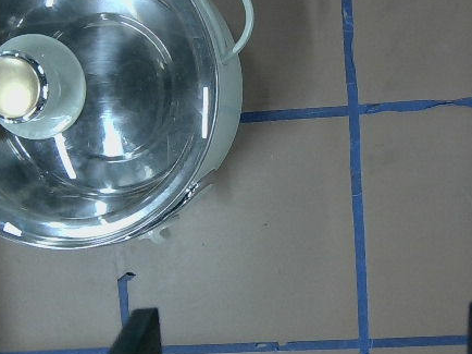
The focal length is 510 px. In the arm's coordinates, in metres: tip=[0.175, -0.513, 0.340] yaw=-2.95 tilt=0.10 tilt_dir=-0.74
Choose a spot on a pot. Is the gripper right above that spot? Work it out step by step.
Pot: at (21, 86)
Spot straight below the gripper: (306, 181)
Error right in the picture ≈ -0.171 m
Error up in the picture ≈ 0.085 m
Picture right, in the arm's axes = (cos(yaw), sin(yaw)) = (cos(-2.95), sin(-2.95)) = (-0.982, -0.190)
Picture up, in the arm's axes = (-sin(yaw), cos(yaw)) = (0.190, -0.982)
Move = error right · picture right + error up · picture up = -0.171 · (-0.982, -0.190) + 0.085 · (0.190, -0.982) = (0.184, -0.051) m
Goal = tip + move = (0.175, -0.513) + (0.184, -0.051) = (0.359, -0.564) m
Distance to move = √(0.184² + (-0.051)²) = 0.191 m
Lined up (within 0.02 m)? 0.191 ≥ 0.02, so no
